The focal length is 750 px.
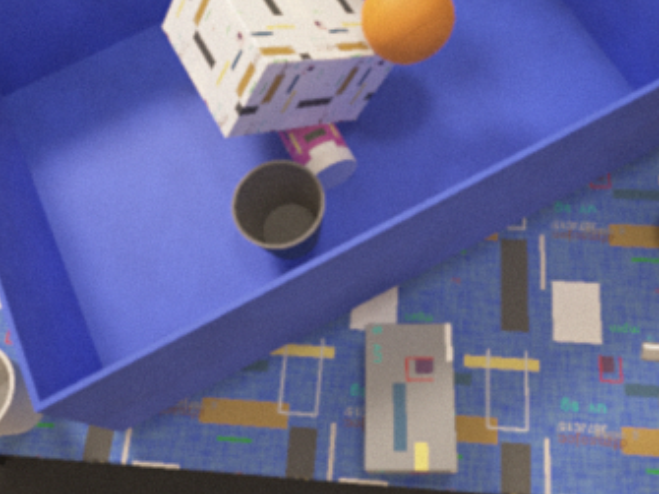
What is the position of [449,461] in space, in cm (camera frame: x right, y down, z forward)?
(9.5, 16.8, 60.9)

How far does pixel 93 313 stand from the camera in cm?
74.2

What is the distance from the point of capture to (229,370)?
698 mm

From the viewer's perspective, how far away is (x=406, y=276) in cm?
70.7

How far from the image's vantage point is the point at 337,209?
74.8cm

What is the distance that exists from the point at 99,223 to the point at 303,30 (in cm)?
30.0

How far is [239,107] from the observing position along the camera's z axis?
0.628 metres

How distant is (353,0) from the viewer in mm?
692

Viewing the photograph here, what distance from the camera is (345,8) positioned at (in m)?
0.679

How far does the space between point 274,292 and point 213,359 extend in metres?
0.112

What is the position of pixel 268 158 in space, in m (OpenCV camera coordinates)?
(-0.063, -0.091, 0.773)

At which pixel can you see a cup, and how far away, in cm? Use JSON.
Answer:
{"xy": [280, 207], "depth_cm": 75.1}

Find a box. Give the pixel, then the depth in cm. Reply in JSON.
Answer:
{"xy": [272, 40], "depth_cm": 60.4}

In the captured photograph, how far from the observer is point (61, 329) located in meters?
0.664
